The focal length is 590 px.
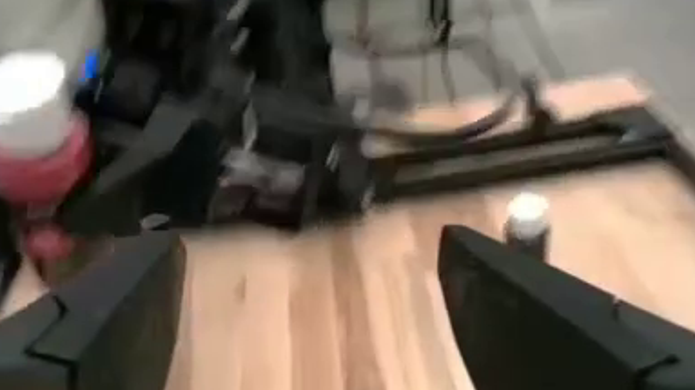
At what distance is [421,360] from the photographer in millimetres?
511

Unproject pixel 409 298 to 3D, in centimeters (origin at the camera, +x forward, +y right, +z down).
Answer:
(56.2, 5.4, 9.3)

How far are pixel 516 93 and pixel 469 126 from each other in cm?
9.1

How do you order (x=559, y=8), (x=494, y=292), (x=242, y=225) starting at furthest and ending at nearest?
(x=559, y=8), (x=242, y=225), (x=494, y=292)

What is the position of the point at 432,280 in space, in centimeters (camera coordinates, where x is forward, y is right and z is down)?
(57.6, 7.7, 7.8)

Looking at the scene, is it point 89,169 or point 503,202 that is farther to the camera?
point 503,202

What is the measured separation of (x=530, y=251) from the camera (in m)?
0.504

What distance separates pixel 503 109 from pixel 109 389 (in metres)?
0.732

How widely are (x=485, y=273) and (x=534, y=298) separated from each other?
1.2 cm

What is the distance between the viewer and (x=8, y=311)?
0.608 meters

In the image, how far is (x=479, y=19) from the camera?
2937 millimetres

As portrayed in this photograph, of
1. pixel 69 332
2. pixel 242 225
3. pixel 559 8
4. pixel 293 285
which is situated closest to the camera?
pixel 69 332

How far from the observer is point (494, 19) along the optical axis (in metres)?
2.915

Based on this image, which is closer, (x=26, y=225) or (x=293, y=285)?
(x=26, y=225)

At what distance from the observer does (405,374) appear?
1.645ft

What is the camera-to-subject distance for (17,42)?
3269 mm

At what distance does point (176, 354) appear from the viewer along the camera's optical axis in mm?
539

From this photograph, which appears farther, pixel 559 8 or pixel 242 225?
pixel 559 8

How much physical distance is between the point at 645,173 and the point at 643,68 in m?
2.049

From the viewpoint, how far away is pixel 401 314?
0.548 m

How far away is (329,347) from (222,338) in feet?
0.332

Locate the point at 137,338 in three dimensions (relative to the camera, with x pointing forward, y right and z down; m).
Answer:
(0.078, -0.028, 0.019)

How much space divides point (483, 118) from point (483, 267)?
68.0 cm
